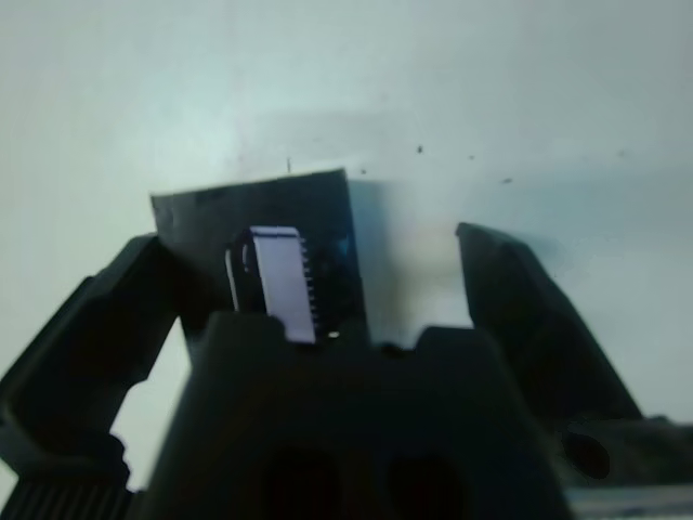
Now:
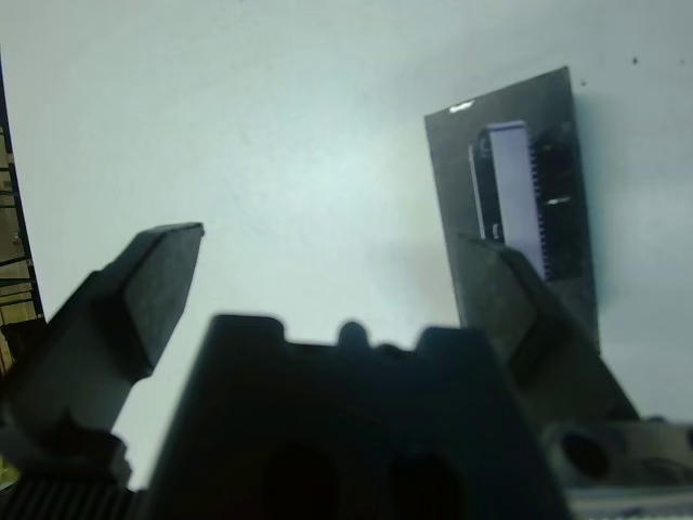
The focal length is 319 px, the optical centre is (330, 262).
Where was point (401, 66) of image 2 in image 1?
[156, 106]
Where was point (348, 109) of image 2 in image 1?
[88, 157]
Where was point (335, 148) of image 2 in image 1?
[77, 210]
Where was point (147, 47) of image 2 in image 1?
out of view
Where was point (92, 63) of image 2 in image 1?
out of view
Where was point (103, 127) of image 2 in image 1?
out of view
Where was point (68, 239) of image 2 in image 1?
out of view
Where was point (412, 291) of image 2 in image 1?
hidden
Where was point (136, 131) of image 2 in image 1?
out of view
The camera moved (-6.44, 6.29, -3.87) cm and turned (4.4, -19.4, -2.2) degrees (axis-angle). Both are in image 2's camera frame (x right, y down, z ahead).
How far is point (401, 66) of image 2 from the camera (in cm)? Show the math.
Match in image 1: (156, 106)
Lens distortion: small
With the camera's turn undone = (156, 106) rotated by (-4.4, 19.4, 2.2) degrees = (286, 146)
Shift in x = 286 - 401 = -115 px
Pixels from centre = 286 - 330 = -44 px
Depth = (focal length · move right - pixels from centre · move ahead) / shift = (319 · (-6.44) - (-44) · (-3.87)) / (-115) = (-2054.36 - 170.28) / (-115) = -2224.64 / (-115) = 19.3 cm
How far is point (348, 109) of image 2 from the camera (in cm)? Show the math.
Match in image 1: (88, 157)
Lens distortion: small
With the camera's turn undone = (88, 157) rotated by (-4.4, 19.4, 2.2) degrees = (233, 192)
Shift in x = 233 - 348 = -115 px
Pixels from centre = 233 - 330 = -97 px
Depth = (focal length · move right - pixels from centre · move ahead) / shift = (319 · (-6.44) - (-97) · (-3.87)) / (-115) = (-2054.36 - 375.39) / (-115) = -2429.75 / (-115) = 21.1 cm
